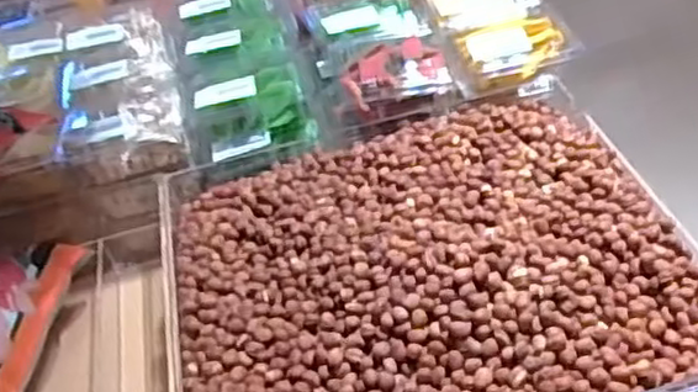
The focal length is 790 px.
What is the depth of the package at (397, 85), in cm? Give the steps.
Endpoints: (347, 98), (446, 61)
Actual span ~ 10.5 cm
Apparent span = sqrt((446 - 347)**2 + (98 - 61)**2) = 106 px
Distance from the camera = focal length * actual span / apparent span = 790 * 10.5 / 106 = 78.3 cm
